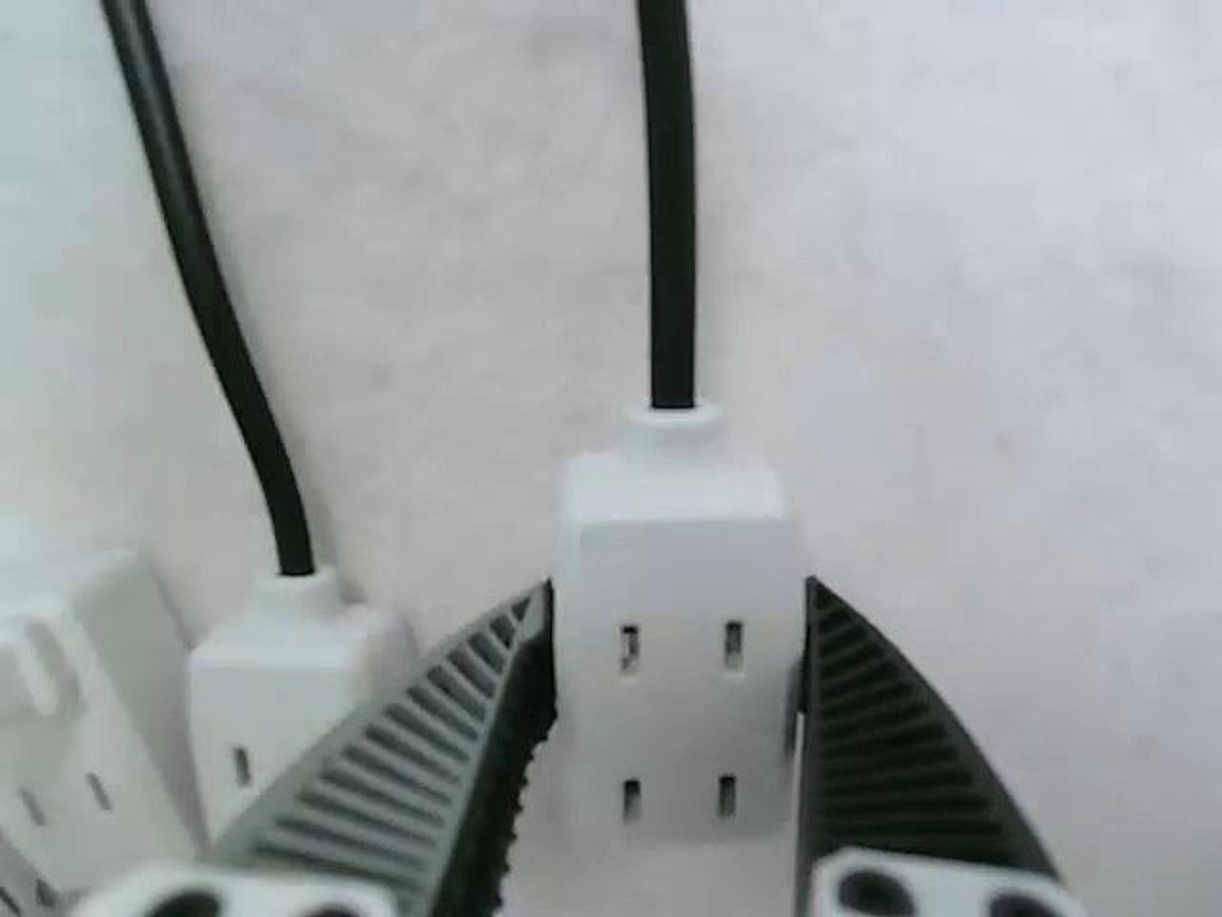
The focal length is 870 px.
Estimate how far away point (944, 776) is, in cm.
9.1
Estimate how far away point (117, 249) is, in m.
0.128
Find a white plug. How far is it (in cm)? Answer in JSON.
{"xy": [96, 755], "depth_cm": 13.2}
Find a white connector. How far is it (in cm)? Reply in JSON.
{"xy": [680, 572], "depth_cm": 10.8}
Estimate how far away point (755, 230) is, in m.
0.118
